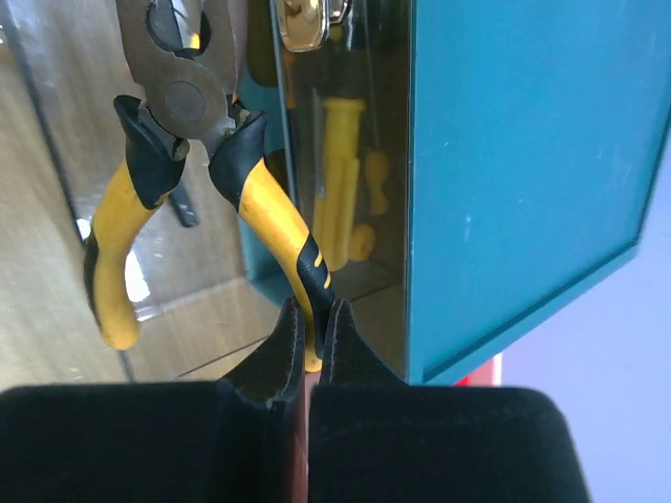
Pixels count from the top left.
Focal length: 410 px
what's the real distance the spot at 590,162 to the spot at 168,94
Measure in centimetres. 20.9 centimetres
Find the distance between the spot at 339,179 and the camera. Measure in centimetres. 18.5 centimetres
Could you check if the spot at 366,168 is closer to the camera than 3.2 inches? no
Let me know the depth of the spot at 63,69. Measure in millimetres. 199 millimetres
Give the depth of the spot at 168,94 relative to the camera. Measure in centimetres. 9.3 centimetres
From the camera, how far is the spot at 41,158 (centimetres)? 20.4 centimetres
